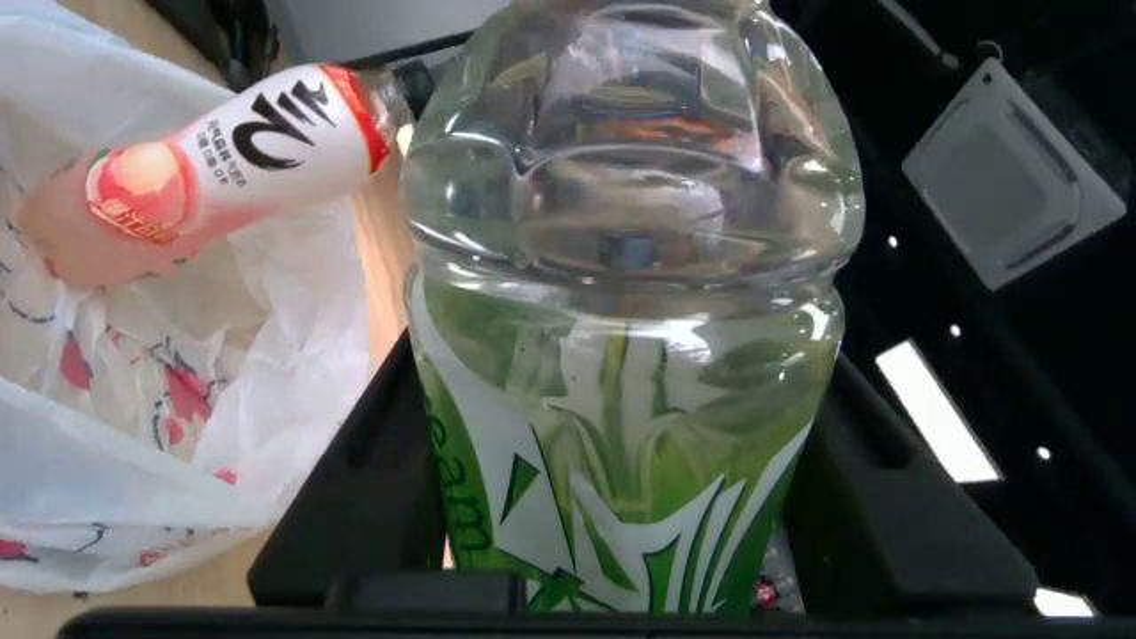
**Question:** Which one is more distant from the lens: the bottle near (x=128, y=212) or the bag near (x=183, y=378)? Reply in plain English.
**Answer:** Of the bottle near (x=128, y=212) and the bag near (x=183, y=378), the one sitting further away is the bag.

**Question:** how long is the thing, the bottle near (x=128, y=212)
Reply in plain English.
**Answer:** From one end to the other, the bottle near (x=128, y=212) is roughly 7.5 inches.

